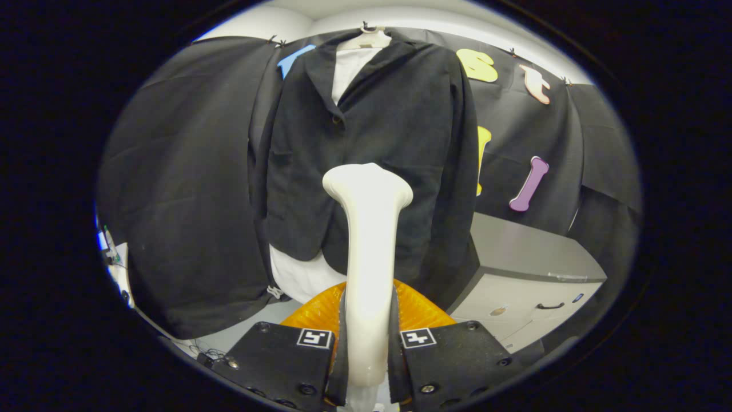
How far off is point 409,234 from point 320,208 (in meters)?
0.17

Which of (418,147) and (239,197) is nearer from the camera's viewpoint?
(418,147)

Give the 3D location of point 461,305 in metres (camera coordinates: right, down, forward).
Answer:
(0.173, 0.212, 0.273)

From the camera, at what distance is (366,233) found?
0.418 ft

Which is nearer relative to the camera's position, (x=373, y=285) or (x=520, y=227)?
(x=373, y=285)

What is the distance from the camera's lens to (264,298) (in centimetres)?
103.8

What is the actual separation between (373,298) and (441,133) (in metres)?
0.30

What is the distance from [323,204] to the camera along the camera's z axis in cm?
32.6

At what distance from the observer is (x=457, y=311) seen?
279 millimetres

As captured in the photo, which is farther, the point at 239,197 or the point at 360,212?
the point at 239,197

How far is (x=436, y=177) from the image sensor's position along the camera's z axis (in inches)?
11.18

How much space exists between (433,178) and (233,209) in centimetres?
97.2

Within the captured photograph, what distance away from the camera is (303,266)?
364mm

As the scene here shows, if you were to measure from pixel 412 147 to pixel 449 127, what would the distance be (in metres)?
0.09

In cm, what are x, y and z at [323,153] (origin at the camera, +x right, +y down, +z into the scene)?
(-8.7, -11.4, 31.2)

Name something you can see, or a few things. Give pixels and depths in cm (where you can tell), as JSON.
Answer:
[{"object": "white garment steamer", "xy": [369, 252], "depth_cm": 12.1}, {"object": "white hanger", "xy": [369, 39]}, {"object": "grey cabinet", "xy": [532, 274]}, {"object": "white shirt", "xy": [349, 68]}, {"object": "black jacket", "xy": [372, 154], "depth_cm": 29.2}]

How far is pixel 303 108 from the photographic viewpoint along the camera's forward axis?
0.30 metres

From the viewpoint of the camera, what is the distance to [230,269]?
2.652 ft
